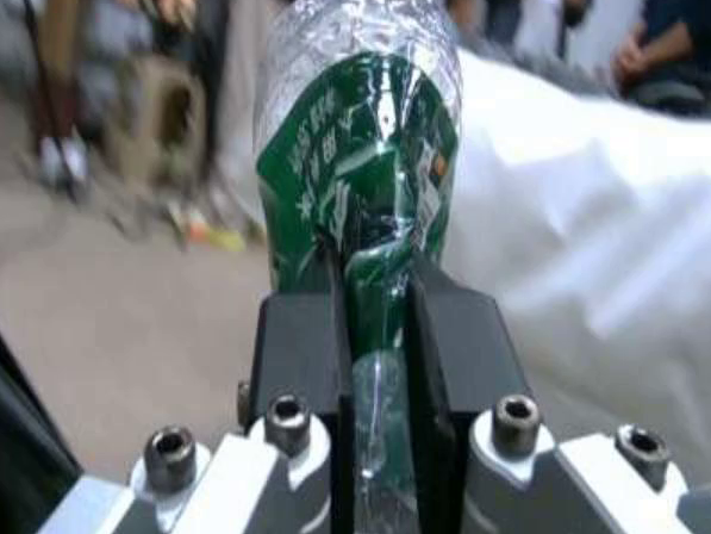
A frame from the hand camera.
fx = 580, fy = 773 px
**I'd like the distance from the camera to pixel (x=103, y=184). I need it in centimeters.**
Its depth is about 228.9 centimeters.

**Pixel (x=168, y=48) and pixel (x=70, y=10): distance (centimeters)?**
My estimate is 40.9 centimeters.

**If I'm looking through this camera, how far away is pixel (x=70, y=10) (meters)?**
About 2.356 meters.

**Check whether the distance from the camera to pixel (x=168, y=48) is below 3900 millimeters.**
Yes

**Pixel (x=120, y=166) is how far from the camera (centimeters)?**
I'd say 236.9 centimeters.

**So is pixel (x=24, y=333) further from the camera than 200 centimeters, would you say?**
No

